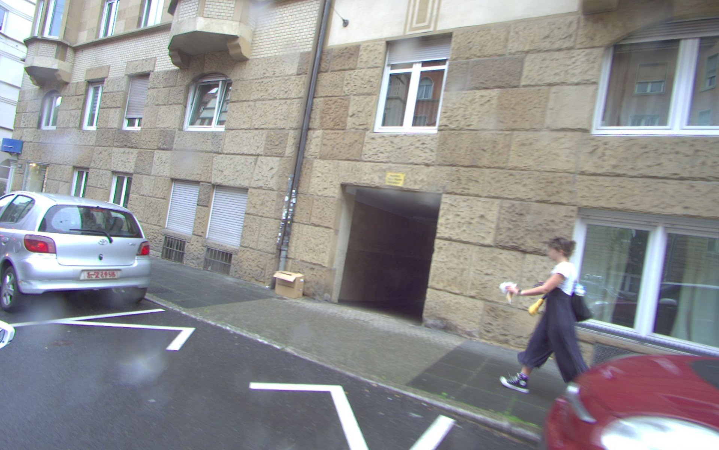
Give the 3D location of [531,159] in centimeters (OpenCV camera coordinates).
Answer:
(268, -113, 580)

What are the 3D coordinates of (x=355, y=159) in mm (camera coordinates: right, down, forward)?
(-124, -1459, 7451)

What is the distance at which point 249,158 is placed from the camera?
902 centimetres

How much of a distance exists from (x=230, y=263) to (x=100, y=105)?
29.5 feet

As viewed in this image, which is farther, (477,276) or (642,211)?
(477,276)

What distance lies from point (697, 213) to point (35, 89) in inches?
905

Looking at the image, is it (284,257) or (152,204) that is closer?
(284,257)

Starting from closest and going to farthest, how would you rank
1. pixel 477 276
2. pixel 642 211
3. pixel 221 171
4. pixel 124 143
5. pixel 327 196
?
pixel 642 211
pixel 477 276
pixel 327 196
pixel 221 171
pixel 124 143

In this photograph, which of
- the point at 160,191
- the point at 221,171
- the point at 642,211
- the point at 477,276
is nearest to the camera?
the point at 642,211

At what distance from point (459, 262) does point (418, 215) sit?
5.62 meters

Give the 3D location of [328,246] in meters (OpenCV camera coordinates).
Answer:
(-0.68, 0.24, 7.64)

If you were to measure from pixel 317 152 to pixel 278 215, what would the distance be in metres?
1.65

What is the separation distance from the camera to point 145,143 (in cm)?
1150

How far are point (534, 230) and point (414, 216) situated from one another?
6860mm

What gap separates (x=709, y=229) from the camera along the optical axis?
4808 mm

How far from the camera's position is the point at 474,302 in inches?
239

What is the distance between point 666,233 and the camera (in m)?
5.07

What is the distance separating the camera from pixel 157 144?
11.1 m

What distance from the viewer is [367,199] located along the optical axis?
980 centimetres

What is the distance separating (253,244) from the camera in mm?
8733

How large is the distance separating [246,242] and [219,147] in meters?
2.68

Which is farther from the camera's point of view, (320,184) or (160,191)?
(160,191)

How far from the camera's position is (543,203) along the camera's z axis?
18.7 feet
